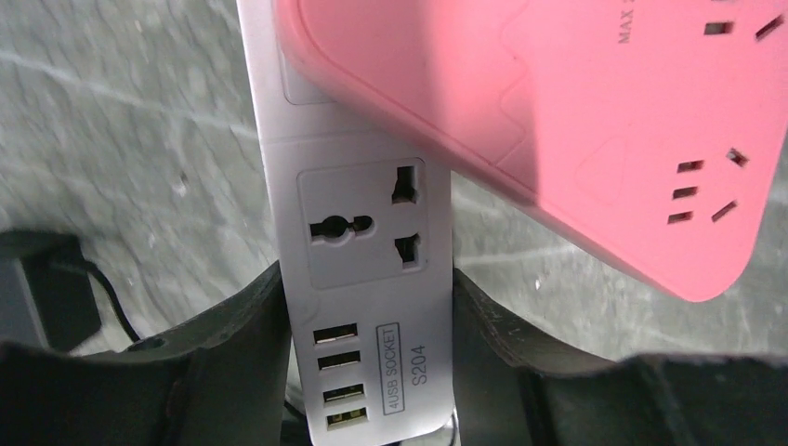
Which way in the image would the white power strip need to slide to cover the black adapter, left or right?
left

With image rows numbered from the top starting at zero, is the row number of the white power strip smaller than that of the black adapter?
yes

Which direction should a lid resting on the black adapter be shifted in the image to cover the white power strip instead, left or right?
right

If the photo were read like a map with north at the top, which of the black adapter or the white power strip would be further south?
the black adapter

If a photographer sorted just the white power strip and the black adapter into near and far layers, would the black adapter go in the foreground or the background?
the background

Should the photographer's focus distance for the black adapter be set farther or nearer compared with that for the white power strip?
farther

